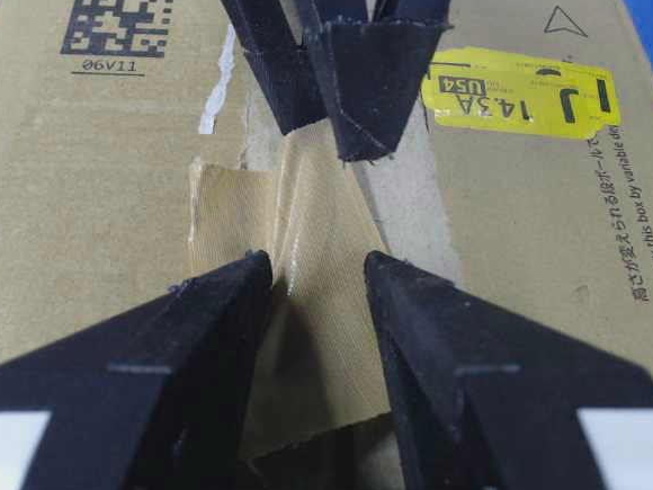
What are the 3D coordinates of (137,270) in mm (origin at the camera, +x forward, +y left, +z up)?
(176, 45, -6)

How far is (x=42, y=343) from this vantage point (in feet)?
0.536

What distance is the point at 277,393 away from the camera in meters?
0.171

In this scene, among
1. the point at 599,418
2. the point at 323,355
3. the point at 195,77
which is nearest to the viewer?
the point at 599,418

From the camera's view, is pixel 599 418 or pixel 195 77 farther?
pixel 195 77

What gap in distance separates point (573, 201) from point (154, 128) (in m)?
0.116

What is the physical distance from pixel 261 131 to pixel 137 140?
0.110 feet

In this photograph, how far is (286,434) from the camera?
0.168 metres

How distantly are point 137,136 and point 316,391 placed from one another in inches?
3.36

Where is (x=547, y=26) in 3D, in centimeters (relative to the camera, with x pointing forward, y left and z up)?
(23.6, -7.1, 7.0)

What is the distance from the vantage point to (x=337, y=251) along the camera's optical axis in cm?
18.1

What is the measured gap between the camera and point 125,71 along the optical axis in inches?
8.36

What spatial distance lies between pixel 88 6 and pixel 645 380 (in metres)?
0.204

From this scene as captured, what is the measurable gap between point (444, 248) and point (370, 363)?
3.5 cm

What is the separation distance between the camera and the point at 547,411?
74 millimetres

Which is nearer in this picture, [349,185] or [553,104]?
[349,185]

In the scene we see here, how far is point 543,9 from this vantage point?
0.241 metres

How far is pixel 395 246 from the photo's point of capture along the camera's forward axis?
182 mm

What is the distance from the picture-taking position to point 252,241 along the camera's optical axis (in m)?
0.186

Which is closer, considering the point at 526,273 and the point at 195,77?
the point at 526,273

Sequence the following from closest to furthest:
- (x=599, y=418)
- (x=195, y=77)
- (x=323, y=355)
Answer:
(x=599, y=418)
(x=323, y=355)
(x=195, y=77)

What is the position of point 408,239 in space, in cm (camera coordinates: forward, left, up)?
(18.4, -2.1, 0.1)
